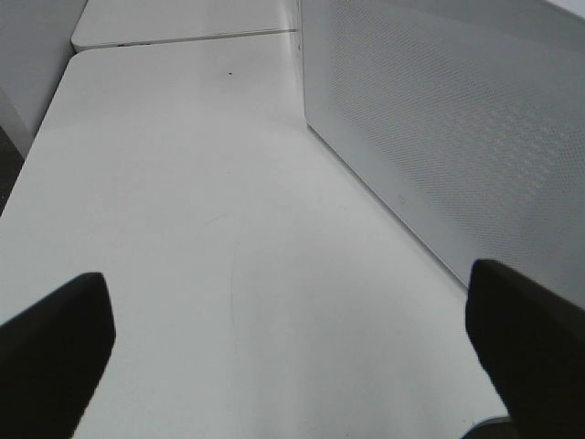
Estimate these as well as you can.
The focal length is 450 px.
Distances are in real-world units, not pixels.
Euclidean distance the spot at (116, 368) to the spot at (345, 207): 0.26 metres.
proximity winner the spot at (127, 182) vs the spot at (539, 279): The spot at (539, 279).
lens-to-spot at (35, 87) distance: 0.60 metres.
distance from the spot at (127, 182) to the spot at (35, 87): 0.22 metres.
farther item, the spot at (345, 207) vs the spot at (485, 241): The spot at (345, 207).
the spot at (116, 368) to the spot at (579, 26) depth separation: 0.14 metres.
